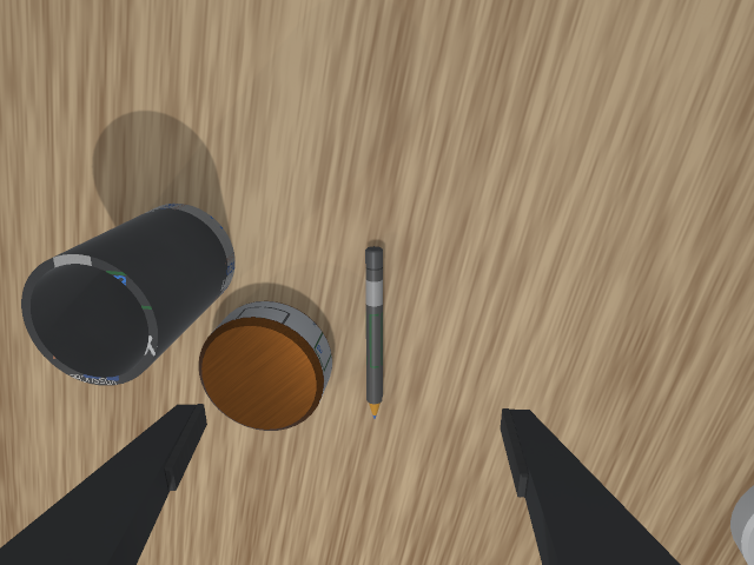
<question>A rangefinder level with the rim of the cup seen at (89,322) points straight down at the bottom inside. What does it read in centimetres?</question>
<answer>10.1</answer>
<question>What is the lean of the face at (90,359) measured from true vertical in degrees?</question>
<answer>0</answer>
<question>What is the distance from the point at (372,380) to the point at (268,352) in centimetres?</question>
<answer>7.4</answer>
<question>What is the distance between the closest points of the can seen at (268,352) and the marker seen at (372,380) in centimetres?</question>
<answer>2.4</answer>
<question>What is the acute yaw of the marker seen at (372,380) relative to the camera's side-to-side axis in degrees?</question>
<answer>90</answer>
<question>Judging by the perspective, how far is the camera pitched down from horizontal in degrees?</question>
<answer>68</answer>
